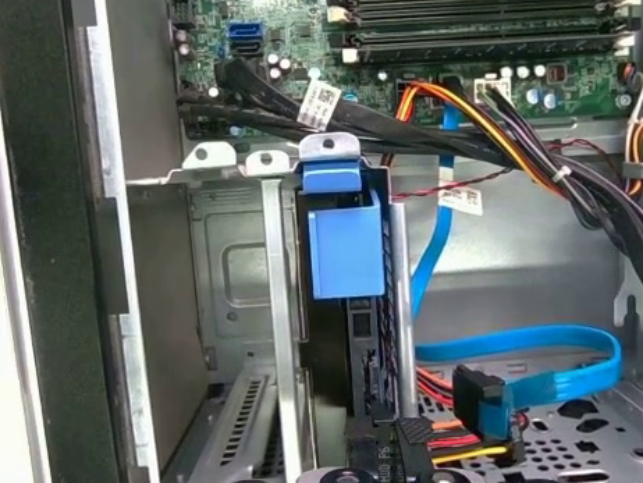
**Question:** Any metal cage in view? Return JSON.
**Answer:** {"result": true}

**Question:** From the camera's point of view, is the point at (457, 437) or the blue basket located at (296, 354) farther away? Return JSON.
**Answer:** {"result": null}

